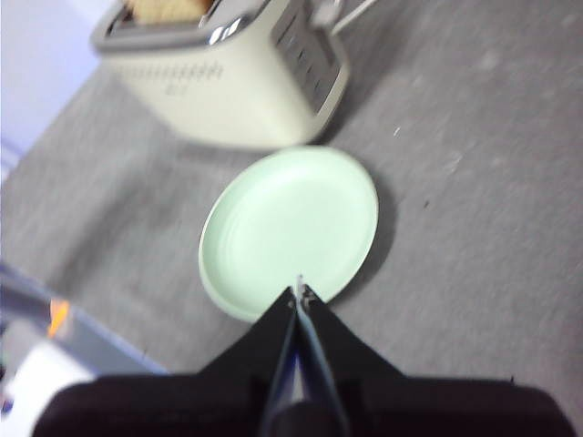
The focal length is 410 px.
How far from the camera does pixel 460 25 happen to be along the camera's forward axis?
0.487 meters

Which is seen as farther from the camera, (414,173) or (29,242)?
(29,242)

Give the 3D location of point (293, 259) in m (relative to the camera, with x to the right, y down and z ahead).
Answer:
(-0.005, 0.043, 0.417)

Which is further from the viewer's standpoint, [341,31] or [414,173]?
[341,31]

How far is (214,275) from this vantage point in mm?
435

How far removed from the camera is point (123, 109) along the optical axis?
0.721 m

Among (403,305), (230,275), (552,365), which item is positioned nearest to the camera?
(552,365)

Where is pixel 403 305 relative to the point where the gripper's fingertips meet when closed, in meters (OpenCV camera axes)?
(0.089, 0.050, 0.218)

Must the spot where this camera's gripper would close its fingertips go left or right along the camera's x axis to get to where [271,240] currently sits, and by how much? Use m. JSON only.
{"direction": "left", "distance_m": 0.029}

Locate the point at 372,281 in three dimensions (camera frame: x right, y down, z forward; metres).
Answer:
(0.067, 0.059, 0.375)

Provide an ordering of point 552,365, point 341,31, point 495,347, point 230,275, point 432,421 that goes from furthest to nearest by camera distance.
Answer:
point 341,31 > point 230,275 > point 495,347 > point 552,365 > point 432,421

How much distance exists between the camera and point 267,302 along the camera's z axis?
40.3cm

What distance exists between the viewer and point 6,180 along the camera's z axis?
2.535 feet

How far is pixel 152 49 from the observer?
0.409 m

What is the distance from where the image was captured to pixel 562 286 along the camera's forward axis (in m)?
0.309

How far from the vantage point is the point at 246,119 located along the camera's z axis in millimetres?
452

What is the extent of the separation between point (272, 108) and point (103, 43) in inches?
7.94

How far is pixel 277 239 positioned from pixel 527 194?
0.783 feet

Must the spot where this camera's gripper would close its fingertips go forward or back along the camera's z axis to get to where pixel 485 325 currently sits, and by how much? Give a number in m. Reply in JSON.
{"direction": "forward", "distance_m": 0.184}

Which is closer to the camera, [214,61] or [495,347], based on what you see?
[495,347]

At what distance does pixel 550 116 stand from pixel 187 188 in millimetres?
420

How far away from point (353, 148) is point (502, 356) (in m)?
0.254

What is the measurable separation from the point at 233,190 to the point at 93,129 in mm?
407

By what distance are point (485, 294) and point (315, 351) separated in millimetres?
279

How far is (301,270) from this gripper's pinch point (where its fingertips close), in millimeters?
274

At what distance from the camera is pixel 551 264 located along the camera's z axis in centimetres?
31.9

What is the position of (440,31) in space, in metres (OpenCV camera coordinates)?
(0.170, -0.223, 0.496)
